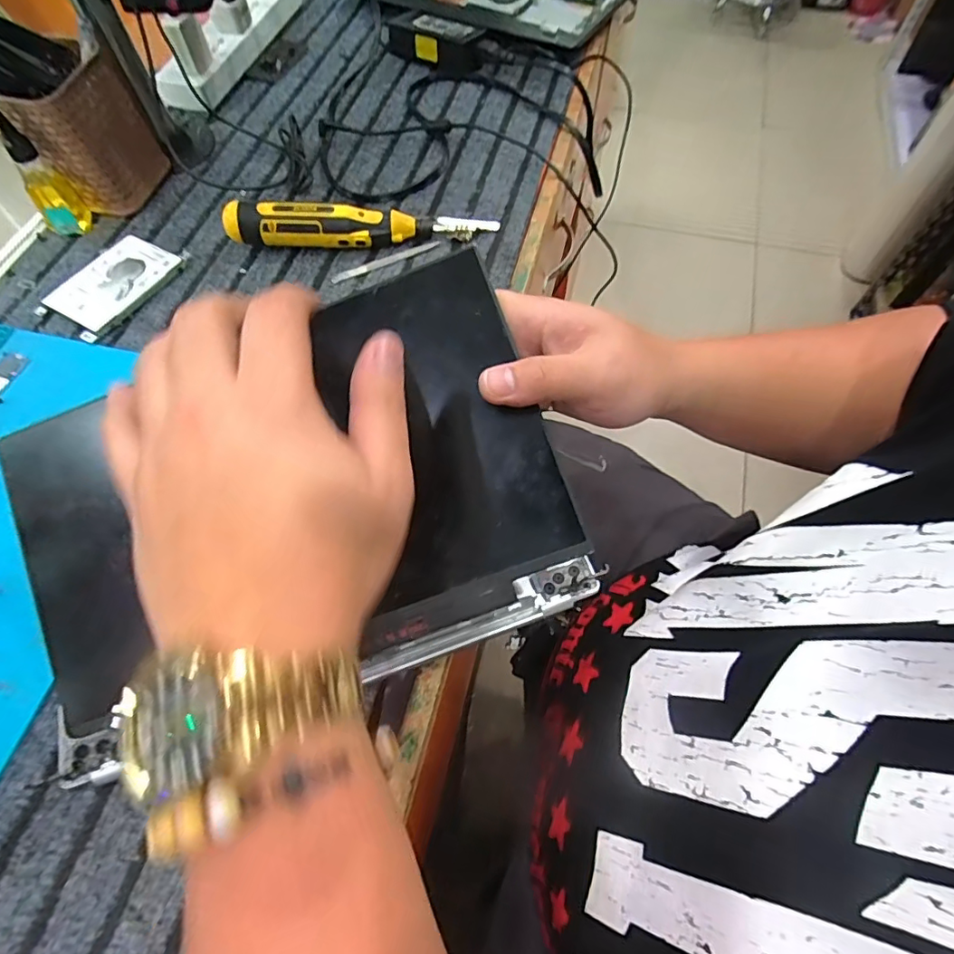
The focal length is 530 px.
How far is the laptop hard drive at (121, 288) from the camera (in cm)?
45.9
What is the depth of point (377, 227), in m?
0.452
